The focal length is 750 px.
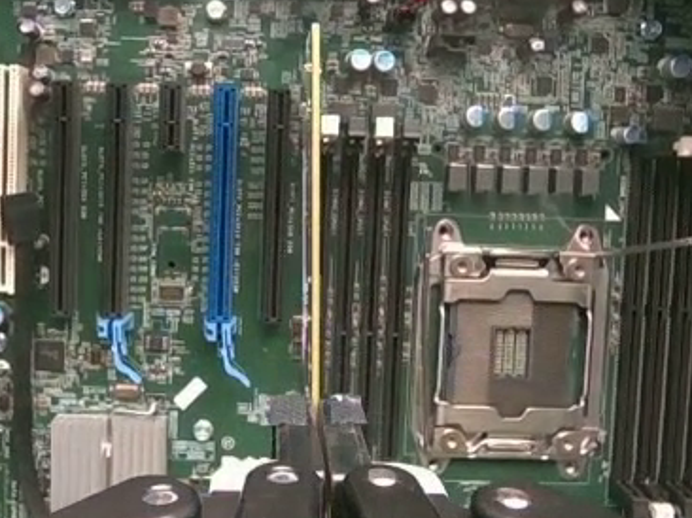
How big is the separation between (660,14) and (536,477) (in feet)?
0.63

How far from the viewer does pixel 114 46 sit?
27.5cm

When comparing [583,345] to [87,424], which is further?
[583,345]

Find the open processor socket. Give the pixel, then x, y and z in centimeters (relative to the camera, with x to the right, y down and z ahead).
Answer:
(509,343), at (6.4, 3.3, 30.7)

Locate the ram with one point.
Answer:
[314, 203]

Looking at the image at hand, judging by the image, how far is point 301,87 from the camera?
0.937ft

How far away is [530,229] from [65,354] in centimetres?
19.1

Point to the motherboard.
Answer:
[171, 278]

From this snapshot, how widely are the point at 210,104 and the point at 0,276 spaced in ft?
0.34

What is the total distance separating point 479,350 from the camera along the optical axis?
1.004ft

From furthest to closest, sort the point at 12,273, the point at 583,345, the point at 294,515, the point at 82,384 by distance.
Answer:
the point at 583,345, the point at 82,384, the point at 12,273, the point at 294,515

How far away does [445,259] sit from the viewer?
29.8 cm

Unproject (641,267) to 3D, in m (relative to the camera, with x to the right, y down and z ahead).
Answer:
(0.117, 0.003, 0.311)

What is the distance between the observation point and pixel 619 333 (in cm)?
31.5

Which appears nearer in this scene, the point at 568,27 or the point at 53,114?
the point at 53,114

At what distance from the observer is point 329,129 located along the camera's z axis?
27.0cm

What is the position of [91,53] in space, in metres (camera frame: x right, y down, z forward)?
(-0.098, -0.079, 0.274)

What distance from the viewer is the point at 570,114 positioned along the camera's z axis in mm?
297

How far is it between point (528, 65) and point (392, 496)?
0.743 ft

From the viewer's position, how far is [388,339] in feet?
0.99
